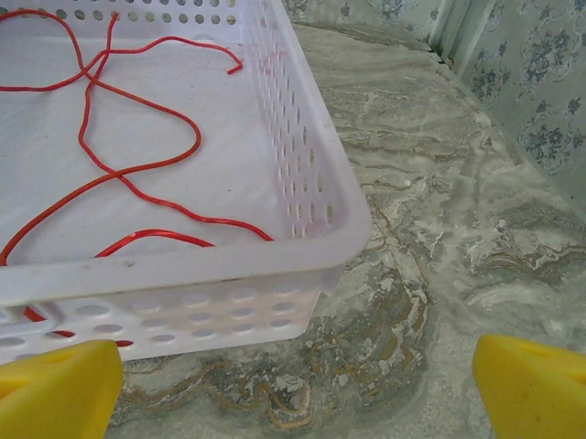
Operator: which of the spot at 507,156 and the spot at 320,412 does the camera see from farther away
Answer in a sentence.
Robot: The farther one is the spot at 507,156.
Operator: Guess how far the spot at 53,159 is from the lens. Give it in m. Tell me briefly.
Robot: Depth: 0.218 metres.
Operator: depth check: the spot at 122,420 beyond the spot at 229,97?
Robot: no
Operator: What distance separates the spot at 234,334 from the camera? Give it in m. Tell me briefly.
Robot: Estimated at 0.135 metres.
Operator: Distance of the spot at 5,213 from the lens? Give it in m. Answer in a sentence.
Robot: The spot at 5,213 sits about 0.188 metres away.
